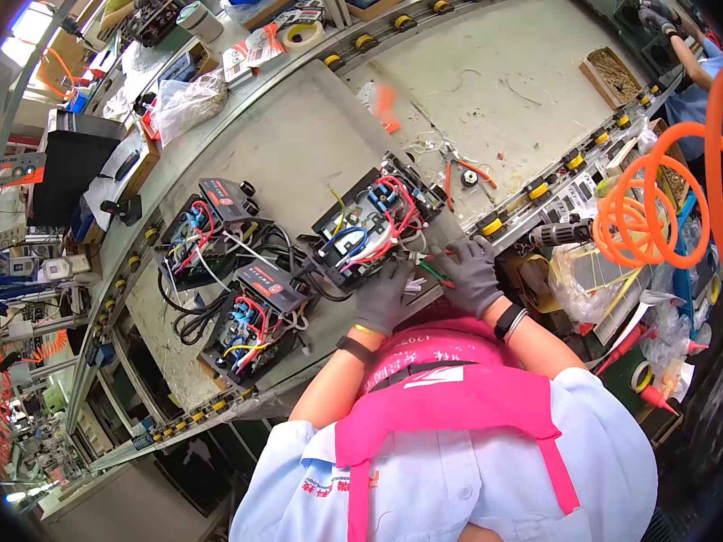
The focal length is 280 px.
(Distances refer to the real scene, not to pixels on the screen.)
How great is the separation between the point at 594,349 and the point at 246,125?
1.002 meters

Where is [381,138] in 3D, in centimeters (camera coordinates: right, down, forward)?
(4.1, -27.9, 53.6)

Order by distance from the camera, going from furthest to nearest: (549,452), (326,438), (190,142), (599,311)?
1. (190,142)
2. (599,311)
3. (326,438)
4. (549,452)

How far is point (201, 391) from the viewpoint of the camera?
0.739 m

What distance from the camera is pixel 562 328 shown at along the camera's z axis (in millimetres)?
820

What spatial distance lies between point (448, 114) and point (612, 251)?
0.504 m

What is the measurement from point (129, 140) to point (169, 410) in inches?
41.11

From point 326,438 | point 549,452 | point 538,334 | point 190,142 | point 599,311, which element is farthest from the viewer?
point 190,142

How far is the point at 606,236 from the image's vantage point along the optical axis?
19.8 centimetres

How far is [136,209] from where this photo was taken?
608 mm

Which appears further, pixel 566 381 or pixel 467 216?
pixel 467 216

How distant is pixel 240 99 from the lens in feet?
1.844

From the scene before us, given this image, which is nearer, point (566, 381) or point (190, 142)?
point (566, 381)

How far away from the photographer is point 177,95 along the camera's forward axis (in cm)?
50.2

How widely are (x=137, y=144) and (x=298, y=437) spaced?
92.9cm

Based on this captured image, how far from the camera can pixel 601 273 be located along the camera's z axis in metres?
0.430

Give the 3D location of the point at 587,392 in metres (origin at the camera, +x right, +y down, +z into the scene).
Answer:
(0.279, 0.153, 0.233)

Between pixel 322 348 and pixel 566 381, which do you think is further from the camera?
pixel 322 348

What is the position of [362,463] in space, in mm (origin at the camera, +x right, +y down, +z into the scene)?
(0, 164, 195)

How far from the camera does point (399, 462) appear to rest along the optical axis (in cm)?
19.6

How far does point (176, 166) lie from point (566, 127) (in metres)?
1.067

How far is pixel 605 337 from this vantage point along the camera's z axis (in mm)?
453

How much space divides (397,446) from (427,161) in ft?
1.823
